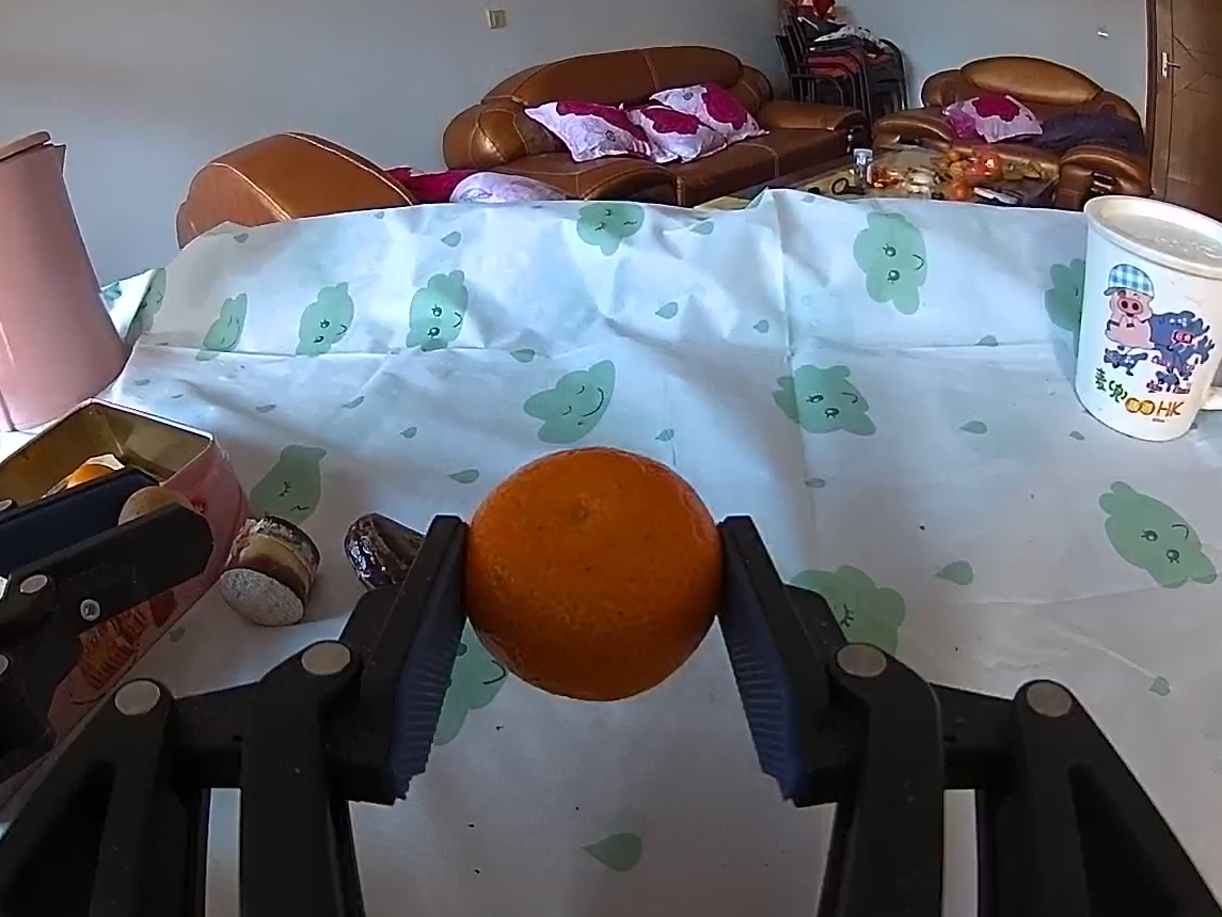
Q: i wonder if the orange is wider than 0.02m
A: Yes
